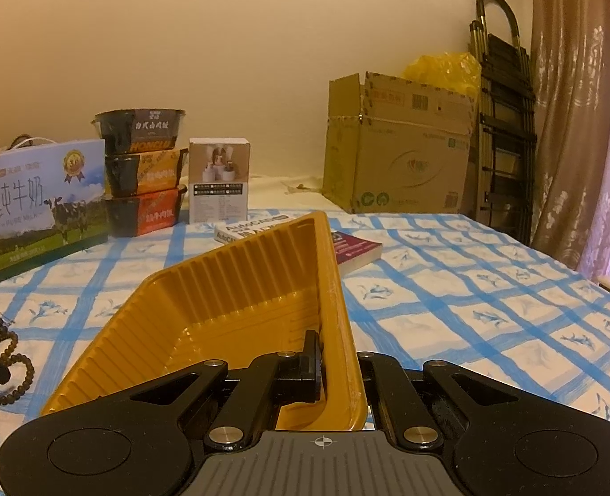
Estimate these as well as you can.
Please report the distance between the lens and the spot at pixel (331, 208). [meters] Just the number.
0.965
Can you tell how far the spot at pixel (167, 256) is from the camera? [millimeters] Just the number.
528
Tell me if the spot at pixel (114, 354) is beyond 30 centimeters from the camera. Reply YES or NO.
NO
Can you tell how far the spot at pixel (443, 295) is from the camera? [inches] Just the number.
18.3
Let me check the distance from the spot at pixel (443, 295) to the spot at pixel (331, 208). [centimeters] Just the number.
55.1
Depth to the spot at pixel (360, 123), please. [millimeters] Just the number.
831
